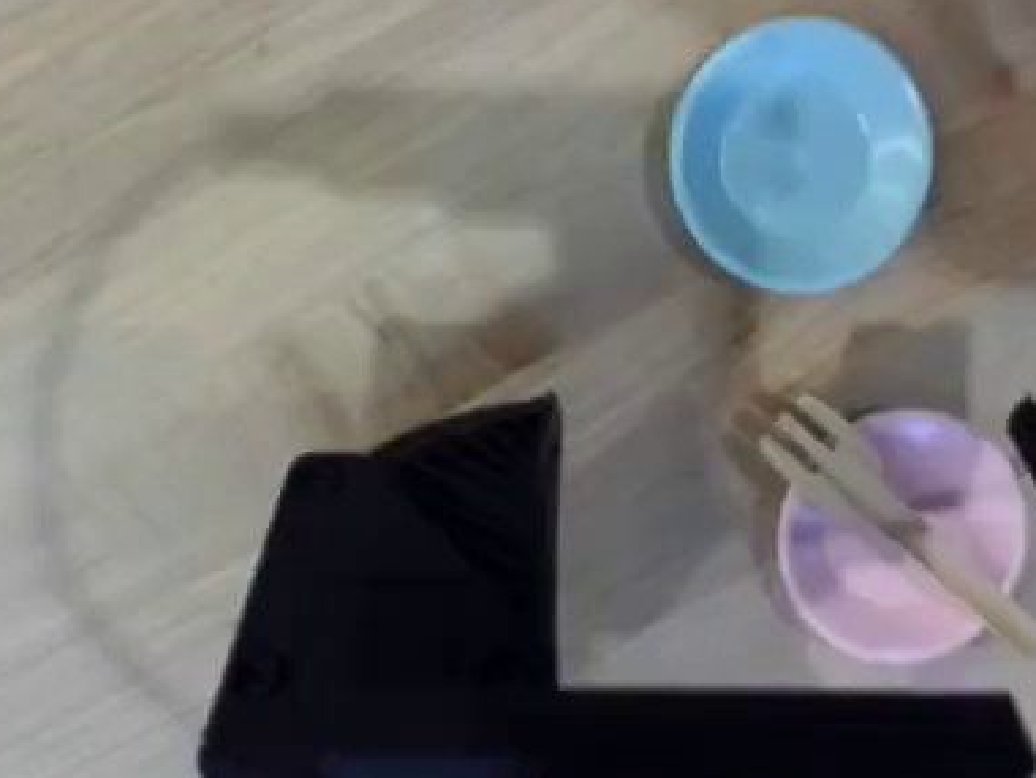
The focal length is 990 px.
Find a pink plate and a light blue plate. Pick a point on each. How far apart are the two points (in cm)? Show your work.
Pink plate: at (866, 599), depth: about 31.4 cm
Light blue plate: at (800, 126), depth: about 30.0 cm
Difference in the image plane: about 14.9 cm
Depth difference = 31.4 - 30.0 = 1.4 cm
Distance = sqrt(difference in the image plane^2 + depth difference^2) = sqrt(14.9^2 + 1.4^2) = 15.0 cm
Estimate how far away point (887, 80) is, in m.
0.295
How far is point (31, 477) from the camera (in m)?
0.295
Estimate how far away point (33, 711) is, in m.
0.302
